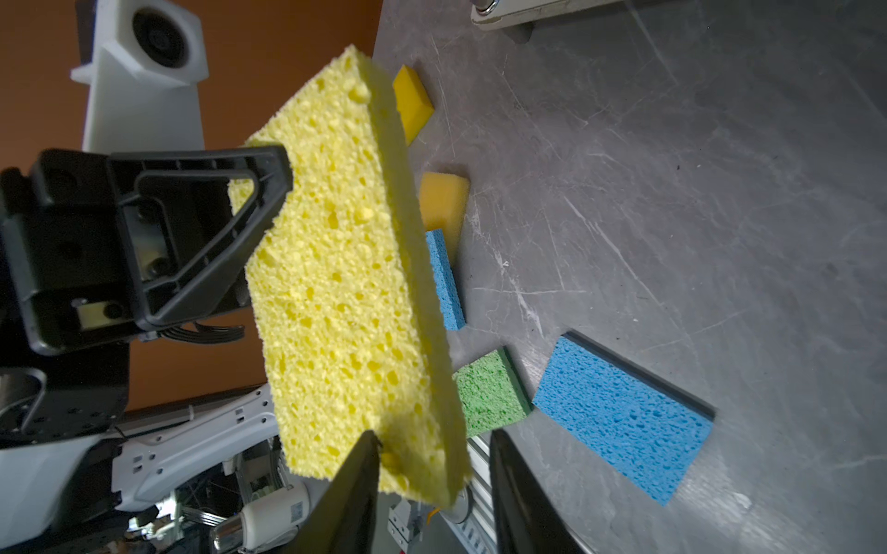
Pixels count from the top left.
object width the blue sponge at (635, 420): 0.078 meters
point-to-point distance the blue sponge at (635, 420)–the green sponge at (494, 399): 0.135 meters
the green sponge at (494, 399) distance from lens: 0.344 meters
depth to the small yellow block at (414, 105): 0.441 meters
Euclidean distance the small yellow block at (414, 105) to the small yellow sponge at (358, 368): 0.422 meters
